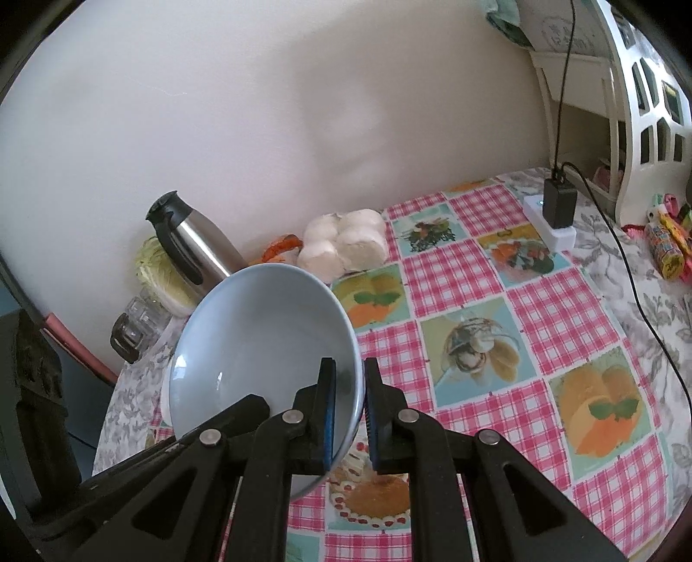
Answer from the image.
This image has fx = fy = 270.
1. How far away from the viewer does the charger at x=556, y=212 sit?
The camera is 26 cm from the charger at x=556, y=212.
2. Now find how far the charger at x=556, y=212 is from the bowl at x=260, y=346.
38 cm
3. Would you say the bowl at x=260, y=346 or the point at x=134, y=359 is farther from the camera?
The point at x=134, y=359.
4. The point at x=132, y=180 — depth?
Looks like 47 cm.
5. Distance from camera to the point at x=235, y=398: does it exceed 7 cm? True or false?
true
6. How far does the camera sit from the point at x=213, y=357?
14 cm from the camera.
